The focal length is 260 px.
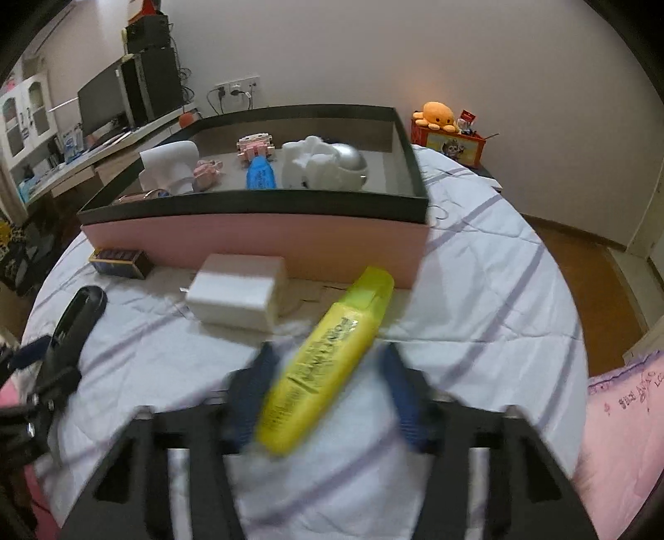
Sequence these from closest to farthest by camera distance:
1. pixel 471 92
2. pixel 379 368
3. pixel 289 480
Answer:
pixel 289 480
pixel 379 368
pixel 471 92

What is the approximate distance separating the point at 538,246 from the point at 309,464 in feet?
0.781

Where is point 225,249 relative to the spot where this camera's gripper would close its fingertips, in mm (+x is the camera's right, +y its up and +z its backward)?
(-61, 58, -15)

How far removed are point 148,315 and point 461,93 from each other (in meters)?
1.431

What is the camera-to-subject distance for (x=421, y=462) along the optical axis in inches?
3.27

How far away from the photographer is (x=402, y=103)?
3.187ft

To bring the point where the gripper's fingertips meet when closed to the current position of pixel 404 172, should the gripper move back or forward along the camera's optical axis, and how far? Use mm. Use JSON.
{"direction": "forward", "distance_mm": 42}

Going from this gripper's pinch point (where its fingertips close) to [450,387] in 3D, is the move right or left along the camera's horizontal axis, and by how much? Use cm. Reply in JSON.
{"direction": "right", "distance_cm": 5.7}

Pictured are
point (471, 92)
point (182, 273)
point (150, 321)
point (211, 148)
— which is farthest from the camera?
point (471, 92)

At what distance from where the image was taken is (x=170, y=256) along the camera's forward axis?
6.20 inches

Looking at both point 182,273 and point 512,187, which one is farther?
point 512,187

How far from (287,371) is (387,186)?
185 millimetres

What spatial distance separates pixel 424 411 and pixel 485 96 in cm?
146.7

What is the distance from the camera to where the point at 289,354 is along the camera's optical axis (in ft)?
0.403

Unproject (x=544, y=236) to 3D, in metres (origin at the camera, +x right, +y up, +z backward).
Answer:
(1.521, 0.340, -1.284)

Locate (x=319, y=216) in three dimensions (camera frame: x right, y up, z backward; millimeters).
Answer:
(-3, 33, -120)

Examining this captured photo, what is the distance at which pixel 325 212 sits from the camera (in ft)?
0.387

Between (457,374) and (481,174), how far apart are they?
1184 mm

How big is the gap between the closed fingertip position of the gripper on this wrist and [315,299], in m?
0.033

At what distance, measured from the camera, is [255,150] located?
0.248m

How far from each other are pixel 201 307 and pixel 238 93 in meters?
1.306

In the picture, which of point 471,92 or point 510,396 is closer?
point 510,396

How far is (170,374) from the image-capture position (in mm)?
114

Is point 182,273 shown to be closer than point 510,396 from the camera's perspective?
No

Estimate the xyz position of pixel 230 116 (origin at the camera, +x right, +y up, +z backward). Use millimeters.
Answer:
(-133, 232, -279)

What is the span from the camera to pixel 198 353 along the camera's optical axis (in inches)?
4.85

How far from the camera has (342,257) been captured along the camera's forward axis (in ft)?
0.445
